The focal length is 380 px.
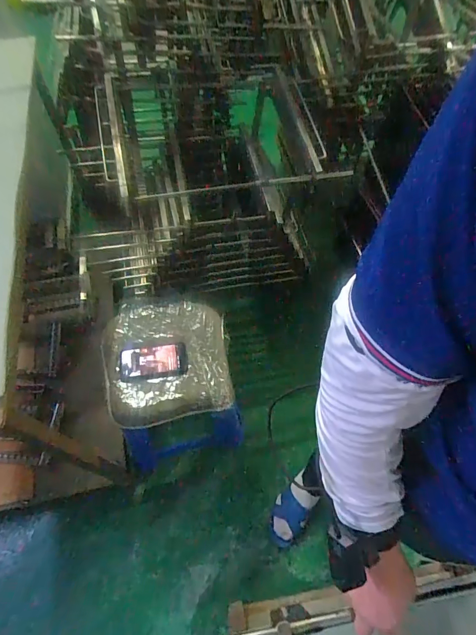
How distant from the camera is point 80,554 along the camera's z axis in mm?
1088

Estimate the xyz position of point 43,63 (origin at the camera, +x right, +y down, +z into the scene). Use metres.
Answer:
(-0.602, -0.782, 1.173)

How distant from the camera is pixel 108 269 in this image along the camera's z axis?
1.20 metres

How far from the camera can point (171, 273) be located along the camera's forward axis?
1.26 meters

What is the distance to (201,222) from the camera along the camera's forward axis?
1.10 metres

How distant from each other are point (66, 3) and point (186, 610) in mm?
1772

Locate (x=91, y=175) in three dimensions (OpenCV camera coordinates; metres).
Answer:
(-0.542, -0.525, 1.404)

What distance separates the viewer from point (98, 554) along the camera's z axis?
1.09 meters

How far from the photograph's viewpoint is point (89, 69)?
4.087 ft

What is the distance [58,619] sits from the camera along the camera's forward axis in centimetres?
101.7

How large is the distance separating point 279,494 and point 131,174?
109.0 centimetres

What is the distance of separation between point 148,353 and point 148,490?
491mm

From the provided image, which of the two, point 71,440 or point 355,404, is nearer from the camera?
point 355,404

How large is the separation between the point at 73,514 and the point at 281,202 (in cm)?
109.2

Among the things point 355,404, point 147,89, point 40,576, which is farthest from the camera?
point 147,89

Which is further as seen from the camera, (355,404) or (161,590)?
(161,590)

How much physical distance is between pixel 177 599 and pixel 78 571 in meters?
0.29

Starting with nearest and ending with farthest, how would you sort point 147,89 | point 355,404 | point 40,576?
point 355,404
point 40,576
point 147,89

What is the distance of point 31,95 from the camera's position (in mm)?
1110

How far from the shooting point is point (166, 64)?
1350 mm

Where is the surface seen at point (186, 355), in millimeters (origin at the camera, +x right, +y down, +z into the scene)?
(-130, 95, 957)

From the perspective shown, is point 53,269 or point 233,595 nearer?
point 233,595

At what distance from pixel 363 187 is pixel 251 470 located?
0.94 meters
